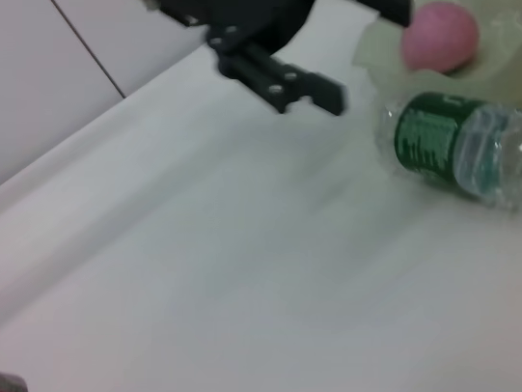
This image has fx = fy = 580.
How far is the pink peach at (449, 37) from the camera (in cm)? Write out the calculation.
Physical size ~ 6.3 cm
Edge pixels: (401, 37), (479, 37)
Size in pixels = 479 - 401 = 78 px
Distance from the camera = focal length * physical size / size in pixels = 580 * 6.3 / 78 = 46.8 cm
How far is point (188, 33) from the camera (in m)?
0.91
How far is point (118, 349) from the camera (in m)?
0.43
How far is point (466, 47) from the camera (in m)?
0.48
